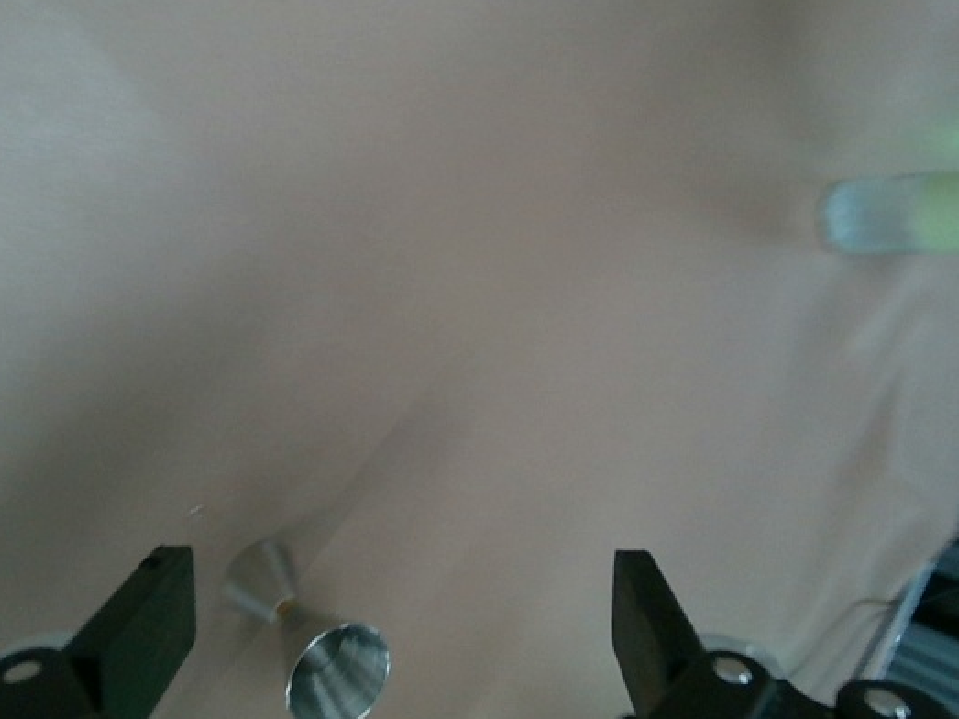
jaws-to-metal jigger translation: 3.5 centimetres left; 12.7 centimetres down; 16.1 centimetres forward
